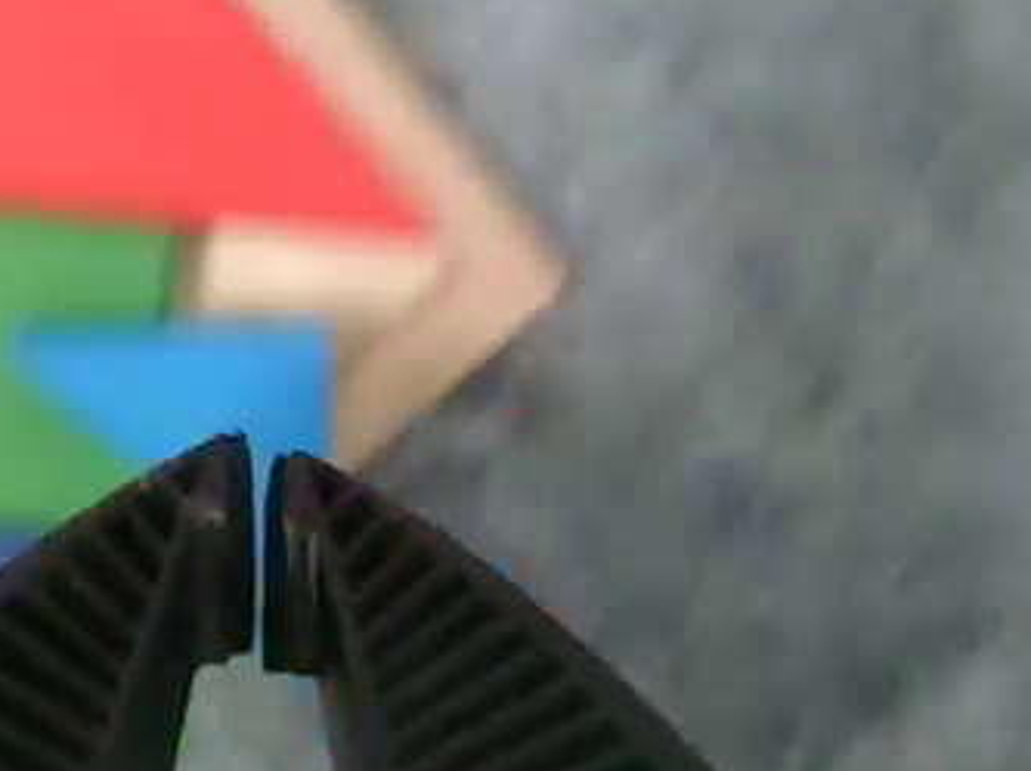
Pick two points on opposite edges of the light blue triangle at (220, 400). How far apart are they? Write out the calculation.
Actual size ≈ 3.1 cm
Edge pixels: (41, 400), (326, 400)
Size in pixels = 326 - 41 = 285 px
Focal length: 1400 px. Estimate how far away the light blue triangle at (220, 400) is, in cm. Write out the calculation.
Distance = focal length · actual size / size in pixels = 1400 · 3.1 / 285 = 15.2 cm
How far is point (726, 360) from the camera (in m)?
0.18
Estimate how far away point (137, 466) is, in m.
0.15
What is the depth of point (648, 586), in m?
0.18
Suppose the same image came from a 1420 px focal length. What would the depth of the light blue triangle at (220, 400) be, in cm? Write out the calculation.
Distance = focal length · actual size / size in pixels = 1420 · 3.1 / 285 = 15.4 cm
